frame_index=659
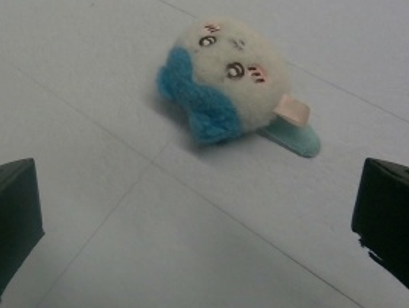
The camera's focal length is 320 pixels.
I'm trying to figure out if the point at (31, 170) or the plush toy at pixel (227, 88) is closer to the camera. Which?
point at (31, 170)
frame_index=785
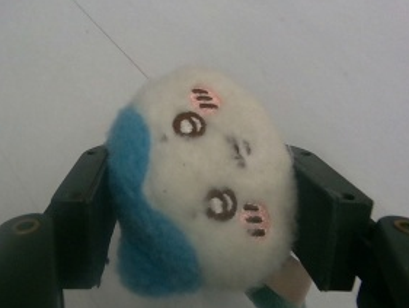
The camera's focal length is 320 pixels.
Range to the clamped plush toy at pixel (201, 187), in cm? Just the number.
6.4
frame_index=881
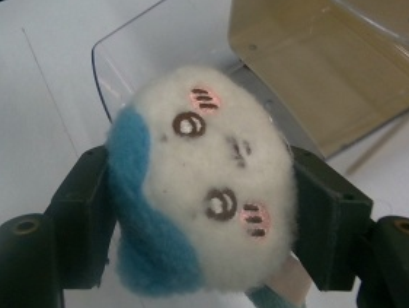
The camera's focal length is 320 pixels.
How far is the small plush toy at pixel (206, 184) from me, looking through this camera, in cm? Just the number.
6.4
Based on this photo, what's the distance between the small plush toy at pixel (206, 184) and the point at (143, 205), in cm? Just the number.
1.4
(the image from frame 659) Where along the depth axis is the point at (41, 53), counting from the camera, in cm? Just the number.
18.4
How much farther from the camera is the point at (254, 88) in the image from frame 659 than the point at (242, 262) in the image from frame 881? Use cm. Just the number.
7.7
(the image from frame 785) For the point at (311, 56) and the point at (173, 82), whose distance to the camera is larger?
point at (311, 56)
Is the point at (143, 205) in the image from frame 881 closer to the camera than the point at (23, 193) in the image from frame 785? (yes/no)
yes
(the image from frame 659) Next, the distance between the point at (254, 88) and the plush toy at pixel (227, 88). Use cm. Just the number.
1.1
